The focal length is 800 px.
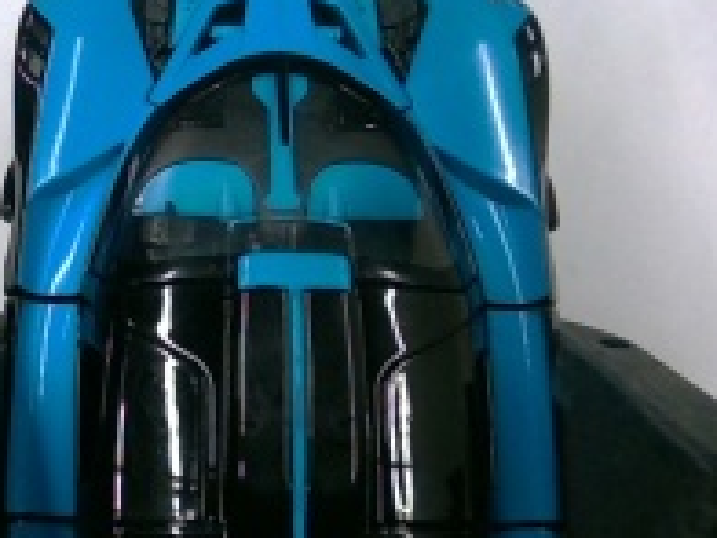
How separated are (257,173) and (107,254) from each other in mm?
18

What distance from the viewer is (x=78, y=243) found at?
8.1 centimetres

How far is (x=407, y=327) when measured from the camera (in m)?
0.08

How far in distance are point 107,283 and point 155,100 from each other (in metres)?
0.02

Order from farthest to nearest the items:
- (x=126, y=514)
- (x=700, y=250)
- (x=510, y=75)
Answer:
1. (x=700, y=250)
2. (x=510, y=75)
3. (x=126, y=514)

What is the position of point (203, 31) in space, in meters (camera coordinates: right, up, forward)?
(-0.018, 0.027, 0.090)

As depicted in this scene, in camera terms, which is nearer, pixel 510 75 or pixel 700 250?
pixel 510 75

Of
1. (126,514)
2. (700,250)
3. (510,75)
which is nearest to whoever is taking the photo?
(126,514)

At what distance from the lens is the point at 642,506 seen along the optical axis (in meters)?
0.08

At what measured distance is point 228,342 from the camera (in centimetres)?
7.8

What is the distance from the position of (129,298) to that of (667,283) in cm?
8.8

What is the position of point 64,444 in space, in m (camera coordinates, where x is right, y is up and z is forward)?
(-0.030, -0.018, 0.076)

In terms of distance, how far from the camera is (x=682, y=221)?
0.14m

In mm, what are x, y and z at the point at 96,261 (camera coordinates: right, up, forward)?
(-28, 1, 81)

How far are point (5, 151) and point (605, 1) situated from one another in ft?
0.35

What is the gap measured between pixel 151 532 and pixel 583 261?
0.09 m

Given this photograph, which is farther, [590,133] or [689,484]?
[590,133]

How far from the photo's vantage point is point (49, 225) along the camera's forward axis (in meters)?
0.08

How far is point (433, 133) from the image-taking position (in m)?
0.09

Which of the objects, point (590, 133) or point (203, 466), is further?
point (590, 133)

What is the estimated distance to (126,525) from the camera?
0.07 m

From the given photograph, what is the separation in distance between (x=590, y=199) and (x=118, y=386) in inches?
3.45

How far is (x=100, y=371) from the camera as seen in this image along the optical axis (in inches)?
3.13
